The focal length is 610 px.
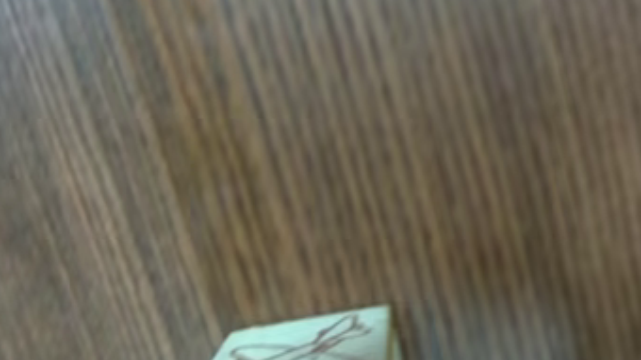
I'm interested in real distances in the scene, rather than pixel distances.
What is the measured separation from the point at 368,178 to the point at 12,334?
7.9 centimetres

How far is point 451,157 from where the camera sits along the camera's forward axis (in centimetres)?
10.4

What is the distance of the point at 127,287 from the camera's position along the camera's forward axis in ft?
0.379

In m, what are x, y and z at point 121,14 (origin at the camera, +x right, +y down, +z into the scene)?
(-0.035, -0.029, 0.107)

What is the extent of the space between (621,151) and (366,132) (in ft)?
0.136

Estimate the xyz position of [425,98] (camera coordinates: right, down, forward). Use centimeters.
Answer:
(1.7, -1.3, 10.3)

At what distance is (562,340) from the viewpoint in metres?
0.107

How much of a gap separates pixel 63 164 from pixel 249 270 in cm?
4.0

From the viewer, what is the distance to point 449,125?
0.103 meters

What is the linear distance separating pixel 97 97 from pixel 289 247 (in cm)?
4.4

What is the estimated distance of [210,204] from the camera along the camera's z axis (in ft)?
0.363

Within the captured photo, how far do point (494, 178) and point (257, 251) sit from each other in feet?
0.143

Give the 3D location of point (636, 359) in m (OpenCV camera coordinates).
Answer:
(0.055, 0.031, 0.106)

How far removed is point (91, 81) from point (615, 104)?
8.9 centimetres

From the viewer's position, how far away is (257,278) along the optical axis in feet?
0.367

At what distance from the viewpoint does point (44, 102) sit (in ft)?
0.365

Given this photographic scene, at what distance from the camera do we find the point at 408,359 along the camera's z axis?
0.364ft

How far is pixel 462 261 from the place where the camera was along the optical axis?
0.350 feet
